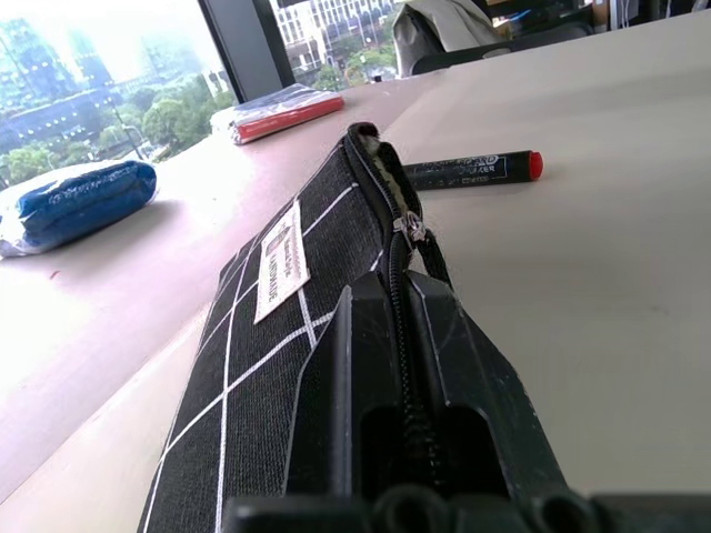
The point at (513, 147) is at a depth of 0.31 m.
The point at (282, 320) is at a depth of 0.14 m.
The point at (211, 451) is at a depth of 0.13 m.
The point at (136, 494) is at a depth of 0.15 m.
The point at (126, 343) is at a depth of 0.24 m.
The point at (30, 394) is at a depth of 0.23 m.
